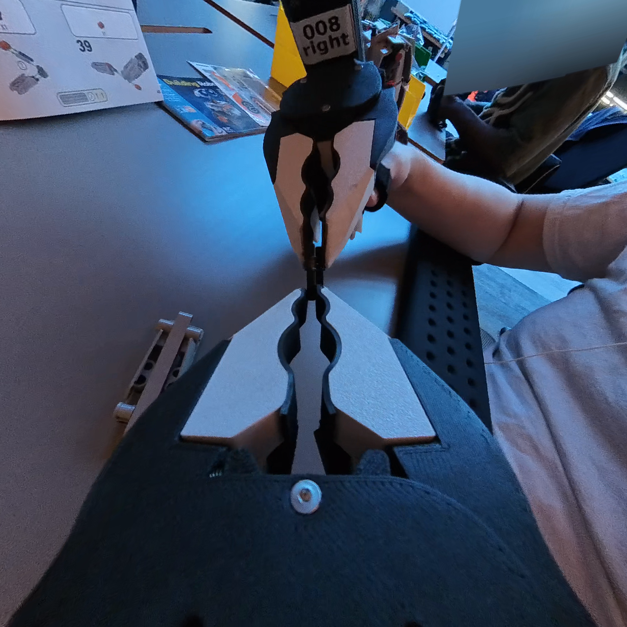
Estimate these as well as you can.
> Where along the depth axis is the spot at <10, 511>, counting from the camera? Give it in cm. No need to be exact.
11 cm
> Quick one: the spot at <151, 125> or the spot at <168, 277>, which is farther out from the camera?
The spot at <151, 125>
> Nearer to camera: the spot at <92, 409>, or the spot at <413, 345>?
The spot at <92, 409>
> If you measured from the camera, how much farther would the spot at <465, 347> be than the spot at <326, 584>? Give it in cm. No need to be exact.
22 cm
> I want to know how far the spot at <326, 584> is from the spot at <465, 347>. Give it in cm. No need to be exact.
27 cm
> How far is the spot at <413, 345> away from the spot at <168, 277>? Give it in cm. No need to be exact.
21 cm
